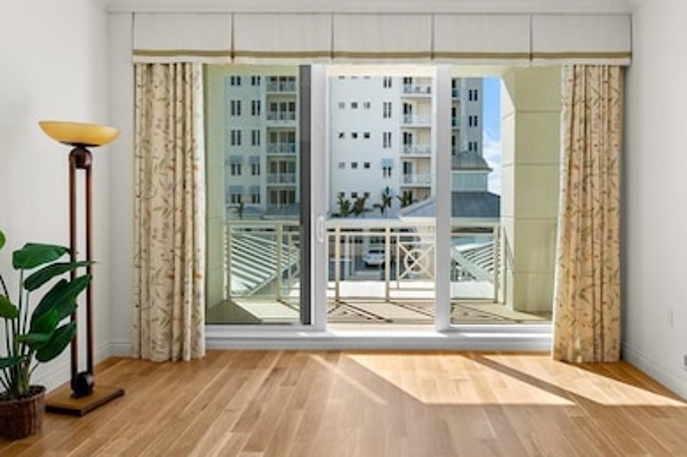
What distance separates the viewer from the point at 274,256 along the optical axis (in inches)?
195

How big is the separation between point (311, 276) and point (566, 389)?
204 cm

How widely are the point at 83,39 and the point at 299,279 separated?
2.33m

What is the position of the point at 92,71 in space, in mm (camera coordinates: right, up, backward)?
(-1754, 1107, -4338)

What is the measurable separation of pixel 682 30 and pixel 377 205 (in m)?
2.64

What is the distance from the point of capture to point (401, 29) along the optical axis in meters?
4.43

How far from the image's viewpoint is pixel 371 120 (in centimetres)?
508

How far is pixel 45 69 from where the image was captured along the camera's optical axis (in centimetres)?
374

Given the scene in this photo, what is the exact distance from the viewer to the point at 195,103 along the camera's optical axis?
4.53 metres

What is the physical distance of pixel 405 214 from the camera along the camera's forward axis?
5232mm

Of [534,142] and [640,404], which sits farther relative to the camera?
[534,142]

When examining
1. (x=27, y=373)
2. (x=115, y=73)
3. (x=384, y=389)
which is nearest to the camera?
(x=27, y=373)

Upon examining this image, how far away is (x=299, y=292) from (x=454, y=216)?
1.37m

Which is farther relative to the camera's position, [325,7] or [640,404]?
[325,7]

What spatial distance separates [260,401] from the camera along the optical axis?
3664mm

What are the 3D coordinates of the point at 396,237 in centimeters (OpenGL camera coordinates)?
(48, -7, -552)

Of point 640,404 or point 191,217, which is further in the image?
point 191,217

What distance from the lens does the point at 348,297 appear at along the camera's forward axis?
5.84m

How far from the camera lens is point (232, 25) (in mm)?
4473

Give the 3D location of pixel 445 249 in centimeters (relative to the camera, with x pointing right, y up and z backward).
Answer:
(79, -16, -476)

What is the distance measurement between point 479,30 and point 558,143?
3.51 feet

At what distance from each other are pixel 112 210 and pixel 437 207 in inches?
96.7

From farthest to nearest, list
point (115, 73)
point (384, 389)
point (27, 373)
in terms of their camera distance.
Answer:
point (115, 73) > point (384, 389) > point (27, 373)
